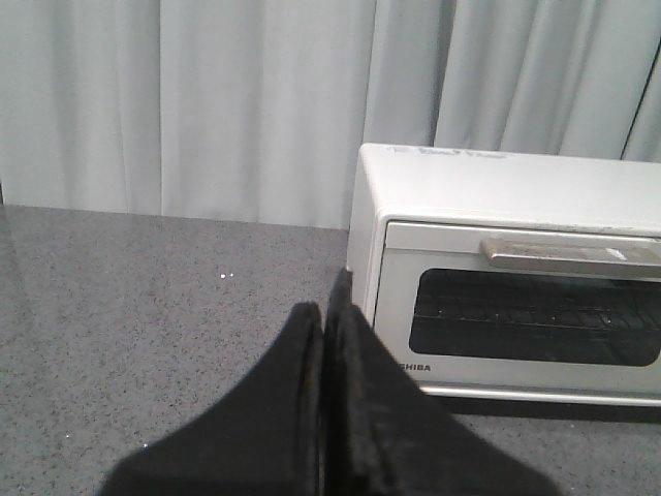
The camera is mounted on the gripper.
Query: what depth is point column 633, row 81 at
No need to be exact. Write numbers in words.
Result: Six hundred eighty millimetres.
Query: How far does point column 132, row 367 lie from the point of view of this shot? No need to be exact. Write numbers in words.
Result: Five hundred millimetres.
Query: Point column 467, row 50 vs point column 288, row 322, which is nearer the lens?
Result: Point column 288, row 322.
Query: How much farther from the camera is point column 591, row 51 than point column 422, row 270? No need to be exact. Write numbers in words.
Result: Two hundred seventy millimetres.
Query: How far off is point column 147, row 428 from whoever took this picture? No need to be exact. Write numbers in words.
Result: Four hundred thirty-four millimetres.
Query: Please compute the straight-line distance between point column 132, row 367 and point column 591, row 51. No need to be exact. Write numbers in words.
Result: Six hundred seventy-four millimetres.
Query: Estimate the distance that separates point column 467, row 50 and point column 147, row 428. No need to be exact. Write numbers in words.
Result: Five hundred eighty-six millimetres.
